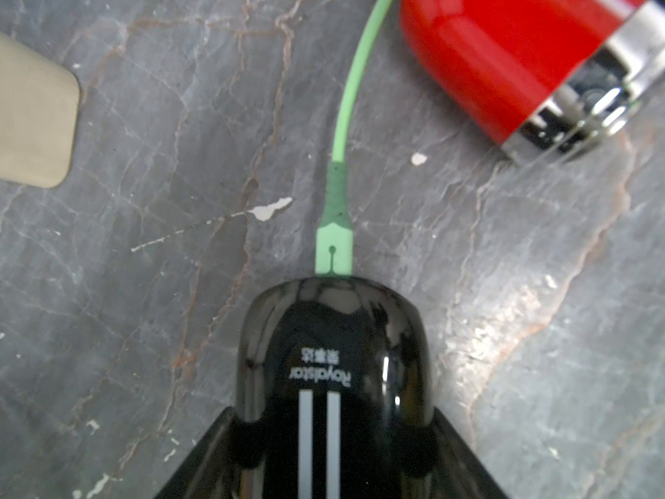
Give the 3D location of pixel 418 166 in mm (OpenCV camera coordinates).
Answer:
(29, -26, 100)

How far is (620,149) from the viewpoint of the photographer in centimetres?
9.2

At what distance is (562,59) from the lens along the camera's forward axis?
0.065 meters

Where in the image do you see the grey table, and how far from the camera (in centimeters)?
(143,305), 11.4 centimeters

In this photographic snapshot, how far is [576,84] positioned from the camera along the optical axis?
65mm

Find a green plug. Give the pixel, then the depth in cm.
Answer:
(335, 255), 8.3 cm

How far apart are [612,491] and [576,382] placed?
0.033 m

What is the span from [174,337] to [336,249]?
0.076 meters

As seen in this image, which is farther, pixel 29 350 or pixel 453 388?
pixel 29 350

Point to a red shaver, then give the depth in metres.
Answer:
[504,55], 0.071 metres

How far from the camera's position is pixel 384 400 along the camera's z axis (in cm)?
6.6

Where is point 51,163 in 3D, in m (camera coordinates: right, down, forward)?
(-0.109, -0.031, 0.113)

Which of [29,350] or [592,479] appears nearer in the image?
[592,479]

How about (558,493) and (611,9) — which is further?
(558,493)

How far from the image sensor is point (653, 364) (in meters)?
0.090

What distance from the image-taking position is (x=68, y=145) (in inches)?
4.63

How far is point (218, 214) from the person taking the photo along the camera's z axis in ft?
0.362

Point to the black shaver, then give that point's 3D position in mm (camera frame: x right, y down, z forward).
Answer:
[332, 372], at (0, 26, 66)

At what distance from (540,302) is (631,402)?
0.126 ft

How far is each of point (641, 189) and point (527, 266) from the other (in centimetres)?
3.9

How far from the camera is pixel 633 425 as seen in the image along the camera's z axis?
90 mm
